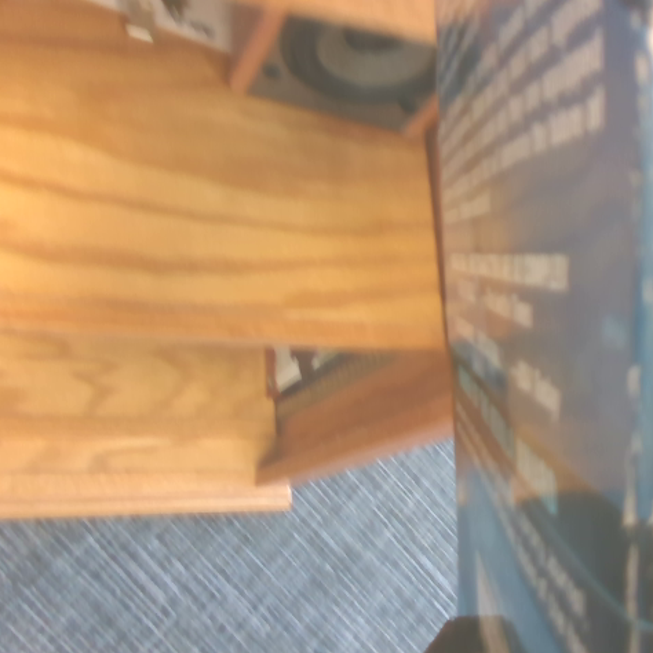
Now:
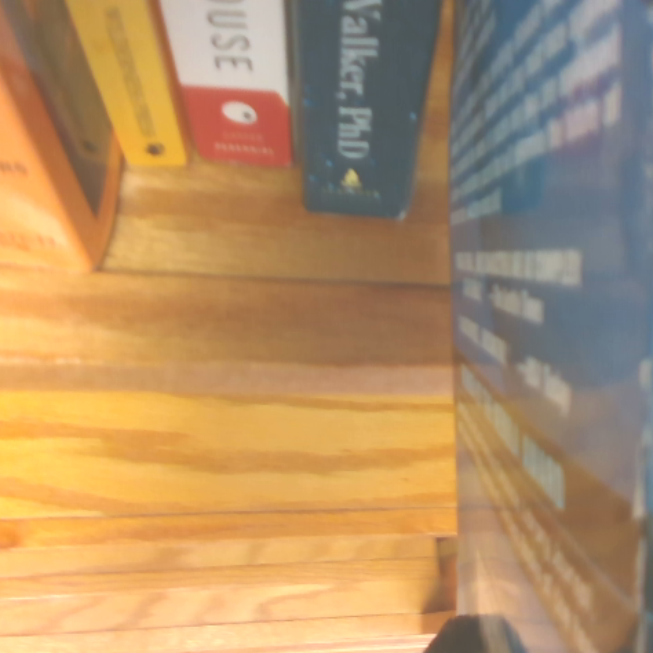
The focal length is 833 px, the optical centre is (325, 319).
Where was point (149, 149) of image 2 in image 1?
out of view
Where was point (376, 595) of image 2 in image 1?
[214, 452]
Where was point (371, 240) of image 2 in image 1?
out of view
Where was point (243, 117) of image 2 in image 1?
out of view
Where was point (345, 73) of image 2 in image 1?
out of view
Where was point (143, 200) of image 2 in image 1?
out of view
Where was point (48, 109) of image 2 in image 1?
out of view
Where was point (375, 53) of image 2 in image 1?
out of view
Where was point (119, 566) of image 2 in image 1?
out of view
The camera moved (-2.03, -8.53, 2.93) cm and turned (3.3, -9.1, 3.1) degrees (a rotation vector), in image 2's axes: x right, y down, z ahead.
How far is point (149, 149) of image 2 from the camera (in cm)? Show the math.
Same point in image 1: out of view, so can't triangulate
Depth by eye ≈ 17.4 cm
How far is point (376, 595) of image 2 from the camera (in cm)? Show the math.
Same point in image 1: (214, 452)
Lens distortion: small
With the camera's turn undone = (214, 452) rotated by (-3.3, 9.1, -3.1) degrees = (355, 503)
Shift in y = 503 − 595 = -92 px
Pixels from centre = 503 − 319 = 184 px
Depth = (focal length × move down − pixels from centre × move ahead) ÷ shift = (833 × (-8.53) − 184 × 2.93) ÷ (-92) = (-7105.49 − 539.12) ÷ (-92) = -7644.61 ÷ (-92) = 83.1 cm
